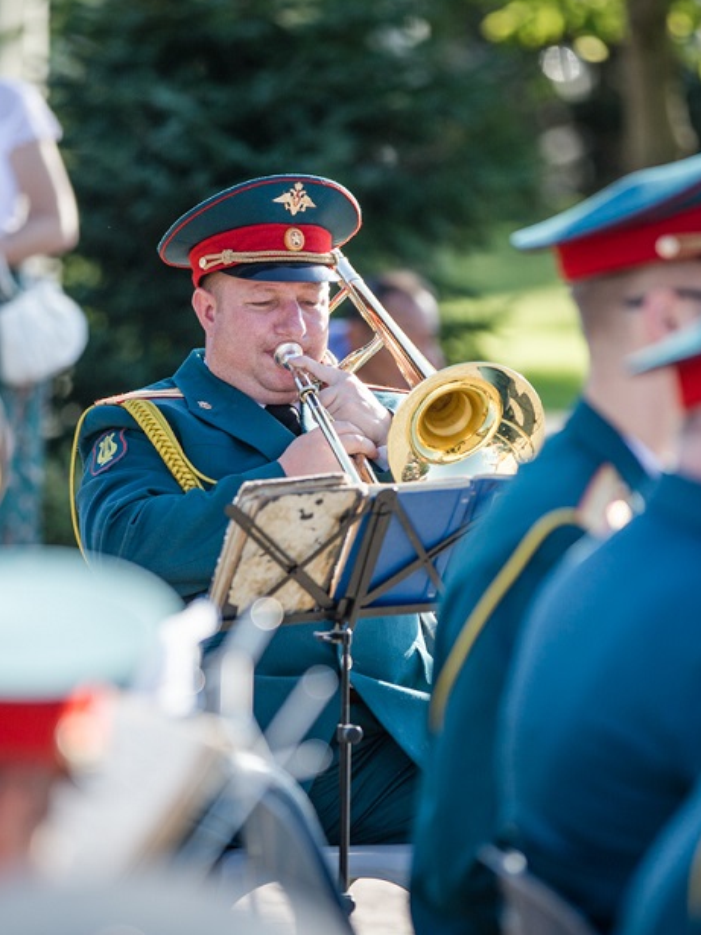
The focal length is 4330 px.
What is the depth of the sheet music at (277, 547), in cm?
805.5
